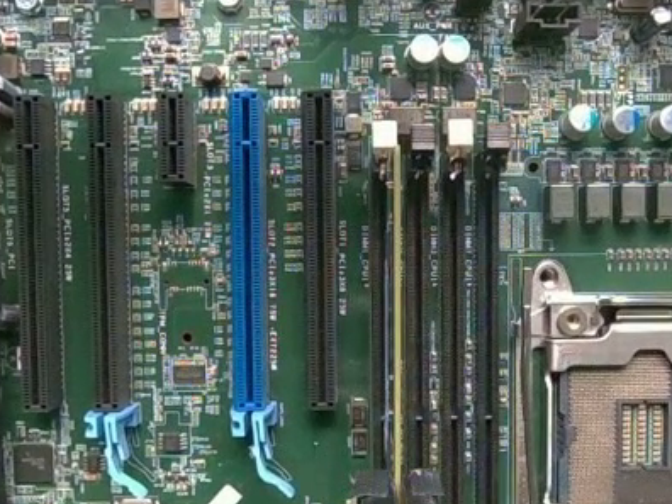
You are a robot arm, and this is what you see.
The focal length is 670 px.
Q1. Taking depth into account, what's the distance between the spot at pixel [204, 246] and the spot at pixel [223, 459]? (Unit: meters)
A1. Around 0.064 m, point to point.

Q2. Taking depth into account, what's the distance between the spot at pixel [669, 375] and the spot at pixel [650, 106]? (Unit: meters)
A2. Around 0.081 m, point to point.

Q3. Taking depth into account, what's the distance between the spot at pixel [84, 467] and the spot at pixel [525, 238]? (Unit: meters)
A3. Around 0.150 m, point to point.

